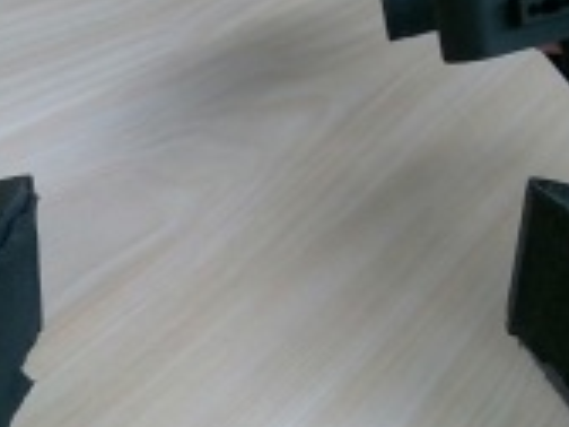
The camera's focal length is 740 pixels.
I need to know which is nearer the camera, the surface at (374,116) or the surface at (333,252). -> Of the surface at (374,116) and the surface at (333,252), the one in front from the camera's view is the surface at (333,252).
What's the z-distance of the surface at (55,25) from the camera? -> The surface at (55,25) sits 30.1cm from the camera.
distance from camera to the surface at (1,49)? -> Along the camera's viewing axis, the surface at (1,49) is 28.0cm out.
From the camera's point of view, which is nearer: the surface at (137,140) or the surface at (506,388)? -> When the surface at (137,140) and the surface at (506,388) are compared by distance to the camera, the closer is the surface at (137,140).
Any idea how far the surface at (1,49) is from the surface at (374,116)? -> The surface at (374,116) lies at a distance from the surface at (1,49) of about 19.2cm.
